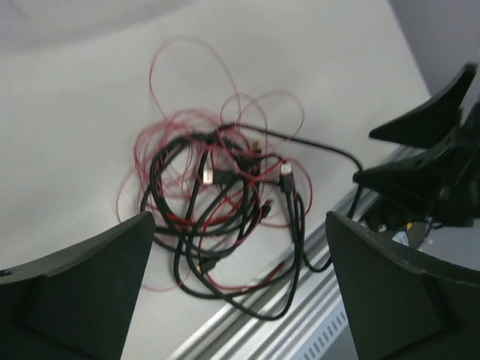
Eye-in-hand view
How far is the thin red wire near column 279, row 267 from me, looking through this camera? 42.5 centimeters
